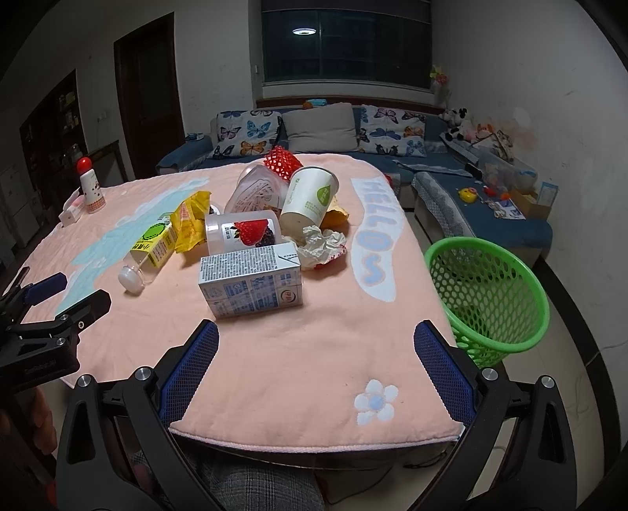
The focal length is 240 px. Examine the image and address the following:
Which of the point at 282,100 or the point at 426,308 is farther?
the point at 282,100

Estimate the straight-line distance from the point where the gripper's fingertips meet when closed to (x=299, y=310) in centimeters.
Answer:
14.8

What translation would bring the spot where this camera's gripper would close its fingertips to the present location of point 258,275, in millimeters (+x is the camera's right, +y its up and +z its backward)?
(-58, 16, -102)

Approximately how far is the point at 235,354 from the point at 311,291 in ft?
0.389

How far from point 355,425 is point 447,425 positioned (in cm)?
9.1

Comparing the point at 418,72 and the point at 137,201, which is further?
the point at 418,72

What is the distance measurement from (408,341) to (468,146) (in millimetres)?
2050

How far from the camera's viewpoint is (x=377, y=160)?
1.671 metres

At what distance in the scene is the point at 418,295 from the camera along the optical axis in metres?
0.286

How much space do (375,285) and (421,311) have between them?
0.225ft

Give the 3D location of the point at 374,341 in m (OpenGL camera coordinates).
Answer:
(0.061, -0.092, -0.238)

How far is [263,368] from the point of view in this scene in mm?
217

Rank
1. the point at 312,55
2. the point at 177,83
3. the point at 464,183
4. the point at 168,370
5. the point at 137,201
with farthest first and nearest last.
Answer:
the point at 312,55 → the point at 177,83 → the point at 464,183 → the point at 137,201 → the point at 168,370

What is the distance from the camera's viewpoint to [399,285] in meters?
0.300

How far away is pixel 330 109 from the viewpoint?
1813mm

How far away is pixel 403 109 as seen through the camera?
201.3cm

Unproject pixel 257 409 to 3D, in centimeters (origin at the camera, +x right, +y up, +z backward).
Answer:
(-5.3, -14.1, -18.3)

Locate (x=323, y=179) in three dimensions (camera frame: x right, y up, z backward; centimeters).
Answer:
(1.0, 10.1, -31.7)

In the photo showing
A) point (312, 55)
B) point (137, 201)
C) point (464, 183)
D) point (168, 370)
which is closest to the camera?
point (168, 370)

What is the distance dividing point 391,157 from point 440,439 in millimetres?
1907

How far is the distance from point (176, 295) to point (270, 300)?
0.478 feet

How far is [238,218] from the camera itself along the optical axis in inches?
11.10

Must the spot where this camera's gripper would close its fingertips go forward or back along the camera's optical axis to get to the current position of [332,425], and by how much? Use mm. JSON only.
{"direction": "forward", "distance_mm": 45}

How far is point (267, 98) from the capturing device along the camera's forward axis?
2247 mm

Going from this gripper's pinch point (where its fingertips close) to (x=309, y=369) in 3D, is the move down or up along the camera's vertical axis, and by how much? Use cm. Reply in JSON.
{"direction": "down", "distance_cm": 7.5}

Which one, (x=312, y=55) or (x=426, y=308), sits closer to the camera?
(x=426, y=308)

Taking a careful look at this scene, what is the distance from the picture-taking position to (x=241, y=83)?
1.787 m
